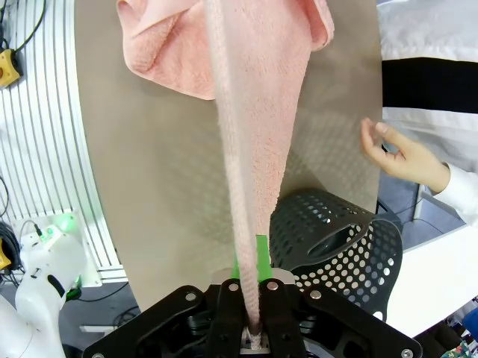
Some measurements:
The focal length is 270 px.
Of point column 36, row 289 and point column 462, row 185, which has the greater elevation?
point column 462, row 185
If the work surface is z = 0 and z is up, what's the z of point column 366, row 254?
10.8 centimetres
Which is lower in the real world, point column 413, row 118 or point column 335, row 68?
point column 335, row 68
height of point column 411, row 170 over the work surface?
19.7 centimetres
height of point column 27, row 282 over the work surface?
7.6 centimetres
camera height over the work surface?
47.3 centimetres
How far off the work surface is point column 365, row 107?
0.0 centimetres
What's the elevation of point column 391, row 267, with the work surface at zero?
17.6 centimetres
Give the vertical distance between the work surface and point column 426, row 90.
11.5 centimetres
